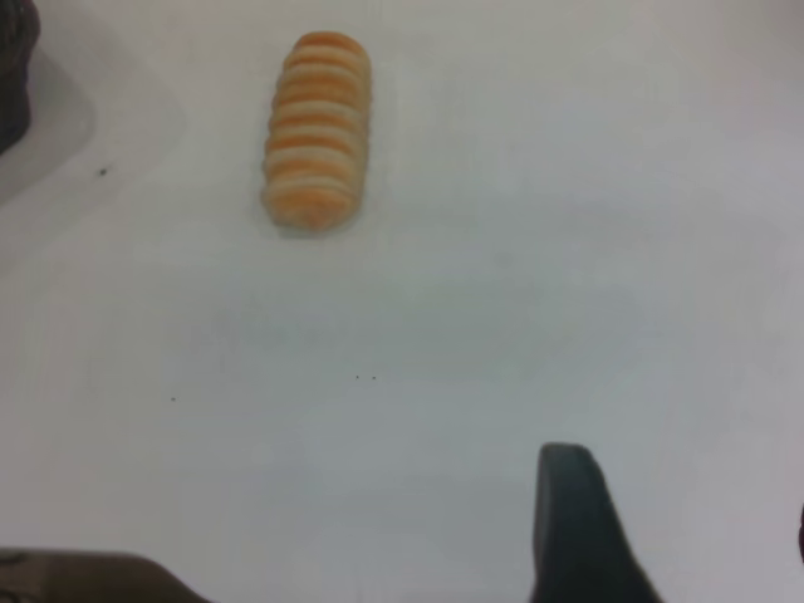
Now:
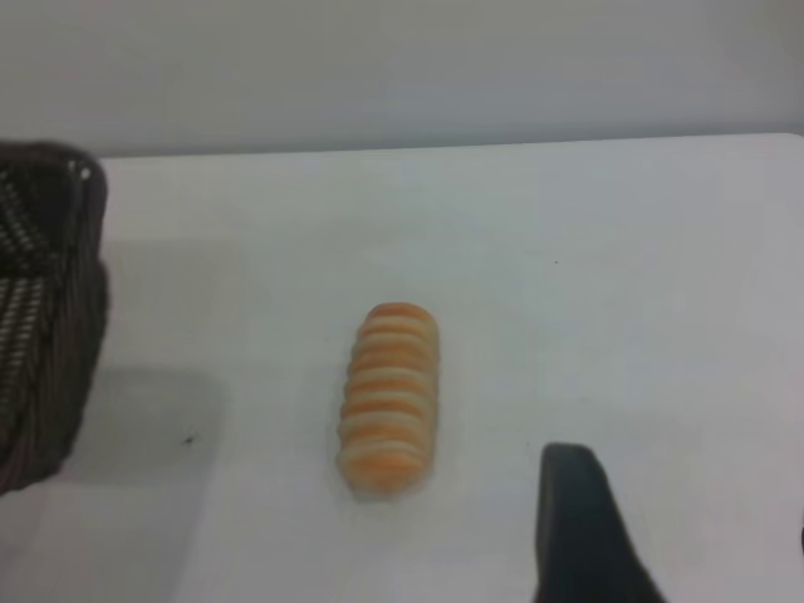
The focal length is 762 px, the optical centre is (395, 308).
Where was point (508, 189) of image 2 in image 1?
out of view
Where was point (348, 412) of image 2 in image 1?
[273, 147]
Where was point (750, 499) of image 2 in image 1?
[665, 243]
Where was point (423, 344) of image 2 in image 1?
[355, 78]
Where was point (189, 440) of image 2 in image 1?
[102, 171]
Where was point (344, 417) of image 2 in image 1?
[269, 152]
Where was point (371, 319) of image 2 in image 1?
[298, 49]
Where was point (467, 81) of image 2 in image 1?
out of view
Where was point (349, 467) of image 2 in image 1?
[274, 202]
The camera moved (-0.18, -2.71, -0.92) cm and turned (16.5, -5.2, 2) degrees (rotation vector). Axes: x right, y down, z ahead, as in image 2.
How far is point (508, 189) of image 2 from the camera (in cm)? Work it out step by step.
In image 1: out of view, so can't triangulate
Depth by eye ≈ 68.8 cm
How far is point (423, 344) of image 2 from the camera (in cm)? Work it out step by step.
In image 1: (355, 78)
Lens distortion: small
With the camera's turn undone = (355, 78) rotated by (-16.5, 5.2, -2) degrees = (421, 305)
Disparity in y = 305 - 344 = -39 px
Pixels from centre = 305 - 308 = -3 px
Depth = (focal length × move down - pixels from centre × move ahead) / disparity = (762 × (-2.71) - (-3) × (-0.92)) / (-39) = (-2065.02 - 2.76) / (-39) = -2067.78 / (-39) = 53.0 cm
